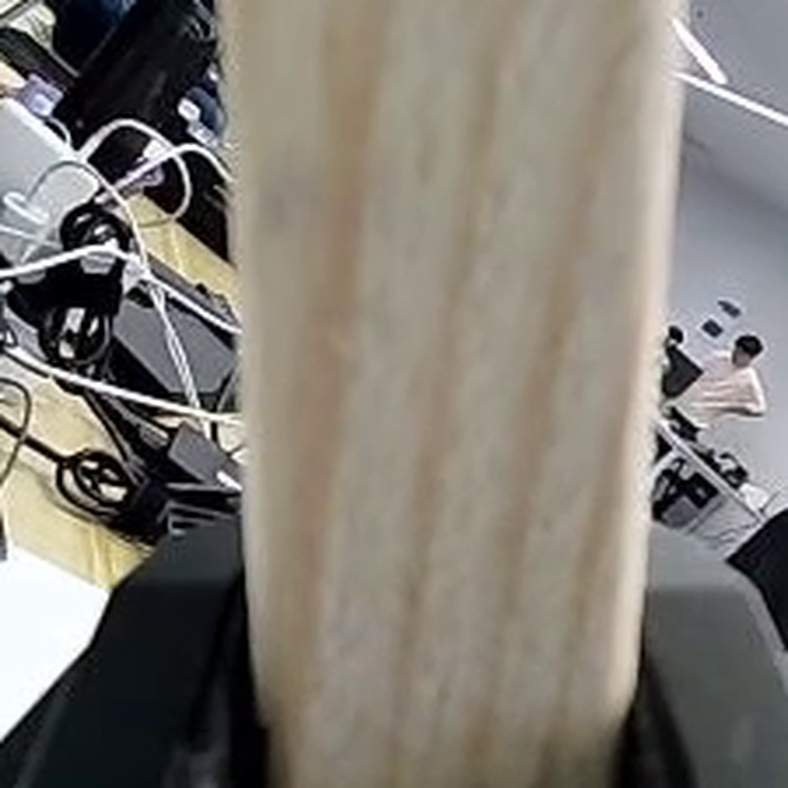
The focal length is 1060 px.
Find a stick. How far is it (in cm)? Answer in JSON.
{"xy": [450, 47], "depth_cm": 5.8}
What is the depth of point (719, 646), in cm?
7.0
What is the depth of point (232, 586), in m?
0.075
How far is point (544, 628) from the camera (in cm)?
6.5
